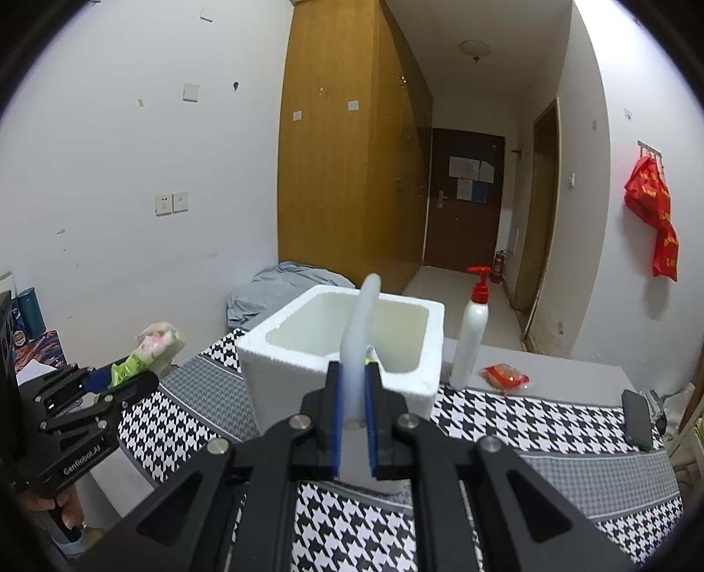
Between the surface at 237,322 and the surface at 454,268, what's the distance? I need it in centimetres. 329.3
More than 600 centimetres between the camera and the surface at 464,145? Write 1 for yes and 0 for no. 0
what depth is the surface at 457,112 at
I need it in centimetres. 291.6
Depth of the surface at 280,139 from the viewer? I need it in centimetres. 142.3
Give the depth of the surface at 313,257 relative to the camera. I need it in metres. 1.632
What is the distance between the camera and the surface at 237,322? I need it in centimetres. 127.5
